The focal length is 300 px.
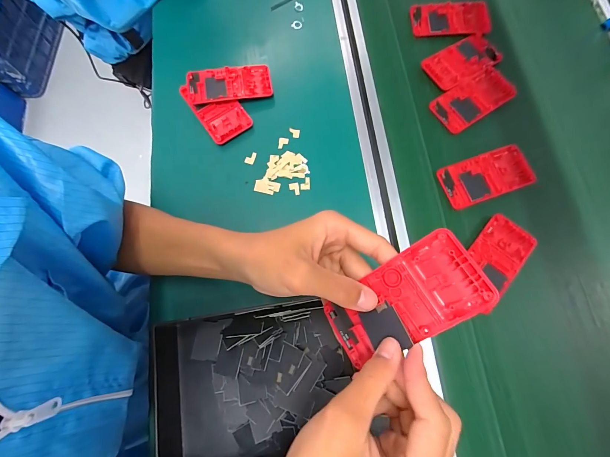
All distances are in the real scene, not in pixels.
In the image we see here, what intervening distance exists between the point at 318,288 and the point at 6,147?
0.805ft

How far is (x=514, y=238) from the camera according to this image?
39.0 centimetres

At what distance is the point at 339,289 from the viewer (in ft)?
0.733

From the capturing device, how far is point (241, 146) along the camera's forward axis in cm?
43.5

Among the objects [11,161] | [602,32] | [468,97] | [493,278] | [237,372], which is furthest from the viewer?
[602,32]

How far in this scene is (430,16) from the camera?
483 millimetres

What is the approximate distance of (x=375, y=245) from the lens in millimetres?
242

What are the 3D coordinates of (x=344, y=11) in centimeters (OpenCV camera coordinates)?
(6.6, -36.6, 50.0)

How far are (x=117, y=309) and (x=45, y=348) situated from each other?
121 mm

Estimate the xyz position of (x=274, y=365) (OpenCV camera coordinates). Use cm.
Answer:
(-3.3, 14.9, 32.2)

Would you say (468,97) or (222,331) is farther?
(468,97)

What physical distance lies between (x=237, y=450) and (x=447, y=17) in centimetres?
67.9

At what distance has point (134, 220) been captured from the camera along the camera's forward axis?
323mm

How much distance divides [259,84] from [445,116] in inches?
11.06

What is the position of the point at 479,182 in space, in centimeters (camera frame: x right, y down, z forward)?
(24.0, -6.3, 40.8)

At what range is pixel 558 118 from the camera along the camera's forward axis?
1.819ft

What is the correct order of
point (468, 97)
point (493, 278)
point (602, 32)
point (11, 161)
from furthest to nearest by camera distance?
1. point (602, 32)
2. point (468, 97)
3. point (493, 278)
4. point (11, 161)

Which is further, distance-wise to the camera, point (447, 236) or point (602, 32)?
point (602, 32)

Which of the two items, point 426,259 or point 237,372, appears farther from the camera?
point 237,372

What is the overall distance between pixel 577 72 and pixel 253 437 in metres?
0.756

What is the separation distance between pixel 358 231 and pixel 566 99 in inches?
22.62

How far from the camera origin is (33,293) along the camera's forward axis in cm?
19.9

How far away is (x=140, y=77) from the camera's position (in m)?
0.751
